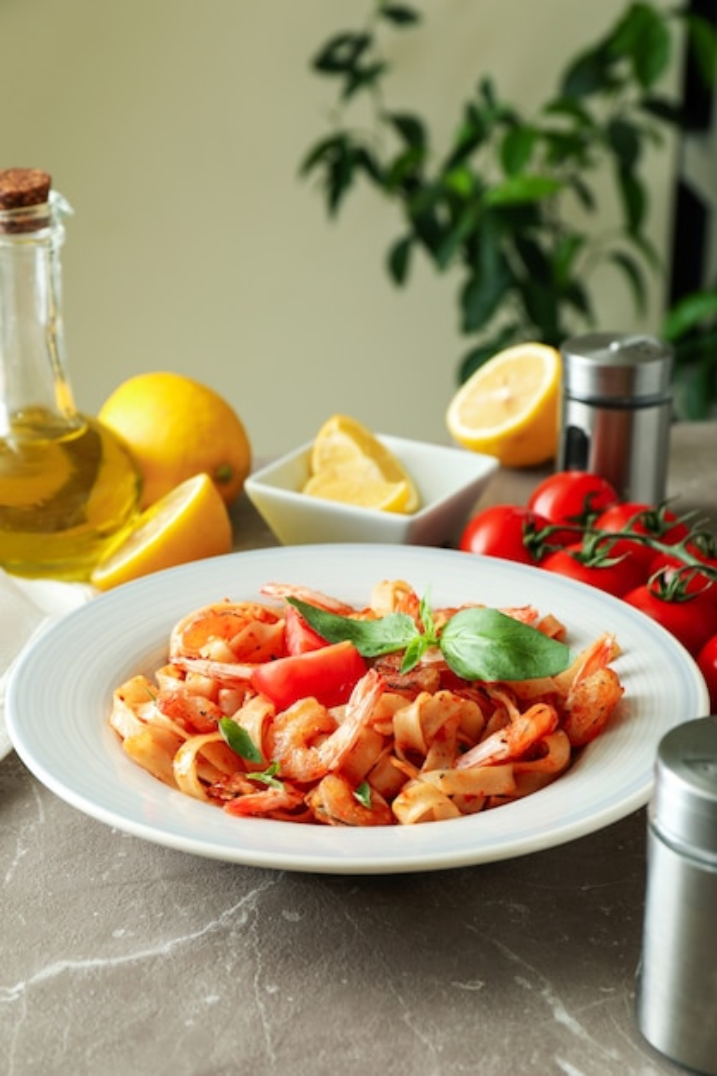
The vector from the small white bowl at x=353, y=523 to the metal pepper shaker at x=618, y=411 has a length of 14.7 centimeters.
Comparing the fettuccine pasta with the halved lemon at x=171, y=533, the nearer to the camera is the fettuccine pasta.
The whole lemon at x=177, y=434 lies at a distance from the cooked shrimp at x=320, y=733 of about 29.4 centimeters.
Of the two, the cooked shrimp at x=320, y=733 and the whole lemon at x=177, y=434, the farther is the whole lemon.
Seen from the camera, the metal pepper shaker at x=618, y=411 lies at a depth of 106.0 centimeters.
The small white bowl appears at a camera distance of 101.2 centimeters.
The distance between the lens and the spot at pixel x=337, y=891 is 80.0 centimeters.
